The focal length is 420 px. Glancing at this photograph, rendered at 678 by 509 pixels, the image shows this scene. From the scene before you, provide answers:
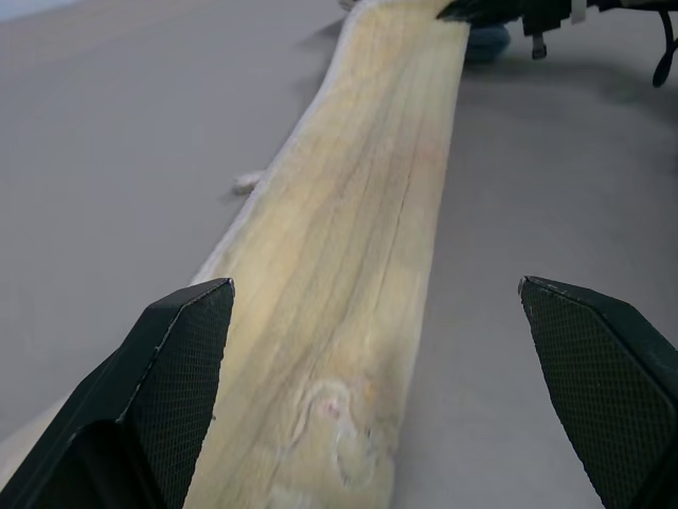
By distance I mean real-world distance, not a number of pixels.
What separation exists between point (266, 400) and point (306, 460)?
2.5 centimetres

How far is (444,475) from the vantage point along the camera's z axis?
0.456 ft

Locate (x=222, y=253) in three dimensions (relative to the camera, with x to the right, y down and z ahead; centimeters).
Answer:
(-5.5, -0.1, 19.8)

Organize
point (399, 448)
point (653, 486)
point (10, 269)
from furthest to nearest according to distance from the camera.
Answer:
1. point (10, 269)
2. point (399, 448)
3. point (653, 486)

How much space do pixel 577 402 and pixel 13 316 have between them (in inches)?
8.81

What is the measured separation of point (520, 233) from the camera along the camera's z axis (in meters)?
0.22

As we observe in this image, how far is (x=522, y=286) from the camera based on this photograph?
101mm

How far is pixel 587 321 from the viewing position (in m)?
0.08

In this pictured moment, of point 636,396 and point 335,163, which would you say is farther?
point 335,163

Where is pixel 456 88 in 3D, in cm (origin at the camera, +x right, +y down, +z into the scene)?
(8.1, -11.6, 28.8)

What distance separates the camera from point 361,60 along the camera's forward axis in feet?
0.98

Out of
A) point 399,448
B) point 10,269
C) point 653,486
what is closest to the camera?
point 653,486

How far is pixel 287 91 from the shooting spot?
348 millimetres

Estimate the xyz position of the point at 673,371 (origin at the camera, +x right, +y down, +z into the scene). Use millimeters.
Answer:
(49, 17, 61)

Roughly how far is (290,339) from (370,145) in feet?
0.43

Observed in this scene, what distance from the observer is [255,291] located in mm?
183

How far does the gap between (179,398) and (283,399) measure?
8.3cm

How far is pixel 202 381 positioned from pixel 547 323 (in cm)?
7.4

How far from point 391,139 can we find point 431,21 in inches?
5.53

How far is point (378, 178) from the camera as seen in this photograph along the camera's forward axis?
0.756 feet

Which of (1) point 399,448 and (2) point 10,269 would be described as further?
(2) point 10,269

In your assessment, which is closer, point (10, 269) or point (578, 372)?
point (578, 372)

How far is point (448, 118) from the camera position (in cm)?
26.9
